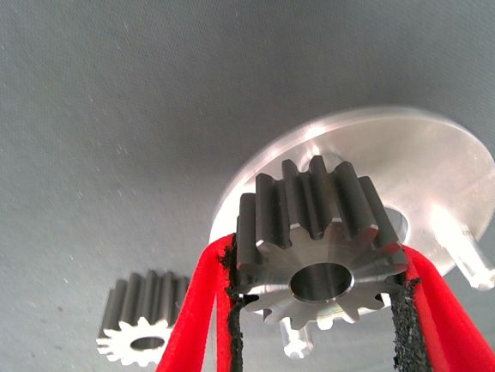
[INFO] the gear located at (319,252) camera distance: 75mm
[INFO] the gear located at (319,252) width estimate: 38mm
[INFO] depth reading for the disc located at (431,170): 140mm
[INFO] distance from the gear located at (319,252) to the disc located at (431,170): 87mm
